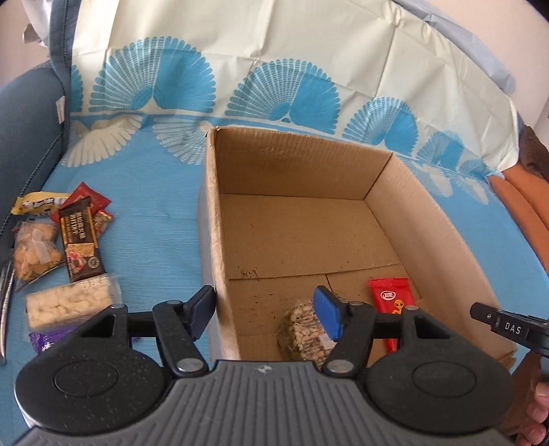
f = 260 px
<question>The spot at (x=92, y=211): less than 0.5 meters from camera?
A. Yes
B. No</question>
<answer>A.</answer>
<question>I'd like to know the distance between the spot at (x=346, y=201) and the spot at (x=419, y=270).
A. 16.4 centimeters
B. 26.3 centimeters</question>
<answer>A.</answer>
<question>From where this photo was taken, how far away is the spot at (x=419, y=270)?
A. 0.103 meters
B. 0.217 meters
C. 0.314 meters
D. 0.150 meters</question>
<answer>C.</answer>
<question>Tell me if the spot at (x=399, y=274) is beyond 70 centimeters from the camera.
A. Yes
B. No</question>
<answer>B.</answer>
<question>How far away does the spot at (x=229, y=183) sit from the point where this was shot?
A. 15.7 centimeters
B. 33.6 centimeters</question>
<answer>B.</answer>
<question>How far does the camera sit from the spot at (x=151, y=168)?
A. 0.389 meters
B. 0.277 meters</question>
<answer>A.</answer>
